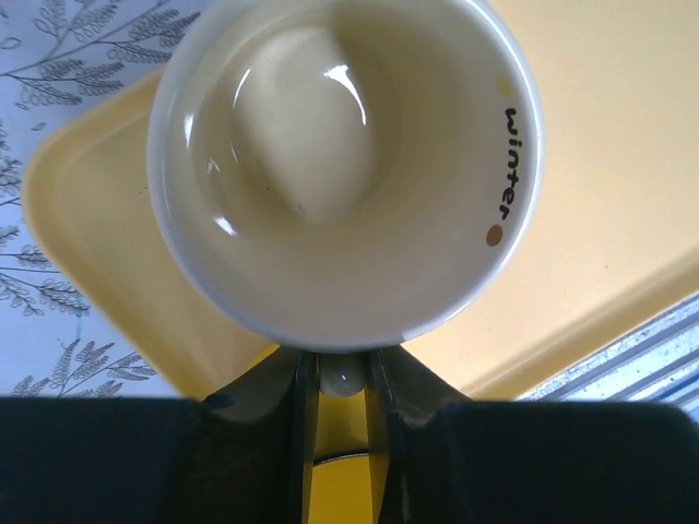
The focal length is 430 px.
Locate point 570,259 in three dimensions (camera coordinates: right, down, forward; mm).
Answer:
(114, -5, 220)

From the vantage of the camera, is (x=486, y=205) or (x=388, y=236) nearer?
(x=486, y=205)

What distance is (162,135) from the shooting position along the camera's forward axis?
0.266 ft

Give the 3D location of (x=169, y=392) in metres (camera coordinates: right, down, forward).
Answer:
(-0.088, 0.060, 0.204)

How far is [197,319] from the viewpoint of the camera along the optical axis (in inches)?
7.49

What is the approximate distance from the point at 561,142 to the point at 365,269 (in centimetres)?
13.3

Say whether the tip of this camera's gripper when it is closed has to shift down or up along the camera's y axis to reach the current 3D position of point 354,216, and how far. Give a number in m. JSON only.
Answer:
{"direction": "up", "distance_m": 0.037}

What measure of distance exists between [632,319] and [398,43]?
21.8cm

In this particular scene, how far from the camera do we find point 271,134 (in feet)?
0.487

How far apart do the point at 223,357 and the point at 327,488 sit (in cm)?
8.3

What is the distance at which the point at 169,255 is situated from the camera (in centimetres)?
17.8

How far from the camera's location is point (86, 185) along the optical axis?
0.523 feet

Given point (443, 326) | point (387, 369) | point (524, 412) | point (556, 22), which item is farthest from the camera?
point (443, 326)

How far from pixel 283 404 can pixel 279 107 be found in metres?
0.107

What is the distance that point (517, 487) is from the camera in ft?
0.100

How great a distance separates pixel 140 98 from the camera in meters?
0.155

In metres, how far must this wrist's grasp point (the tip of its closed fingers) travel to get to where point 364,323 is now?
0.048

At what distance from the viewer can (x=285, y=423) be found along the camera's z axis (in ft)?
0.220

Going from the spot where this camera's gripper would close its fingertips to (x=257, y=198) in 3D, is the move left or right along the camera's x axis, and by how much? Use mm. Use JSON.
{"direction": "left", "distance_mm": 29}

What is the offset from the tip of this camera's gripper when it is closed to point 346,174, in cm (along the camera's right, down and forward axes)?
(0.2, -5.4, 0.9)

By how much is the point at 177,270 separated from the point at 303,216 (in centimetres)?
6.4

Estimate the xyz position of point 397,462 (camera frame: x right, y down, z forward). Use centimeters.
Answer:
(0.6, 2.5, 5.5)

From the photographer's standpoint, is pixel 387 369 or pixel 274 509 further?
pixel 387 369

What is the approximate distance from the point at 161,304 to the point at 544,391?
219mm

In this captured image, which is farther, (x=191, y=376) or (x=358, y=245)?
(x=191, y=376)

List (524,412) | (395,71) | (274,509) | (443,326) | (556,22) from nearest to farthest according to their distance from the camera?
(524,412)
(274,509)
(395,71)
(556,22)
(443,326)

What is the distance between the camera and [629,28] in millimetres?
182
